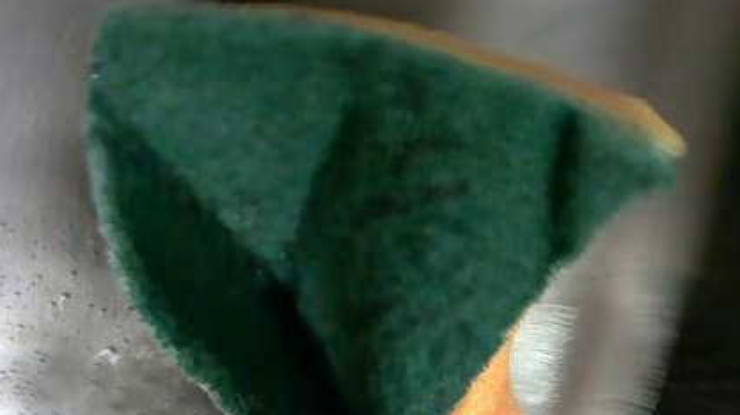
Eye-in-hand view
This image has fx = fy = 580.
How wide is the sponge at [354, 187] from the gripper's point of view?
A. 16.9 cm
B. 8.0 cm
B
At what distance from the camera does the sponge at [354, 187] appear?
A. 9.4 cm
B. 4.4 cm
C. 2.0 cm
A
